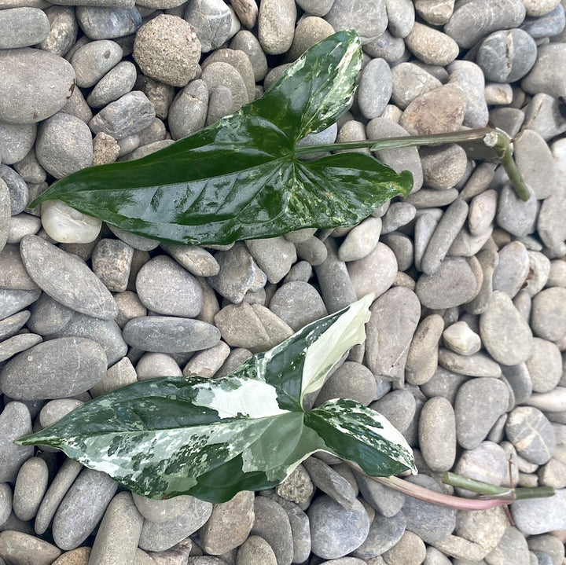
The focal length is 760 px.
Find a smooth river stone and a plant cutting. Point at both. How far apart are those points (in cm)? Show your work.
Smooth river stone: pixel (66, 278), depth ≈ 35.3 cm
Plant cutting: pixel (248, 424), depth ≈ 36.3 cm
Gap across the image ≈ 10.9 cm
Depth gap = 36.3 − 35.3 = 1.0 cm
Total distance = √(gap across the image² + depth gap²) = √(10.9² + 1.0²) = 10.9 cm
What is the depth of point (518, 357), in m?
0.440
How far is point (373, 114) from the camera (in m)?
0.410
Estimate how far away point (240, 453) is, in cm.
36.0
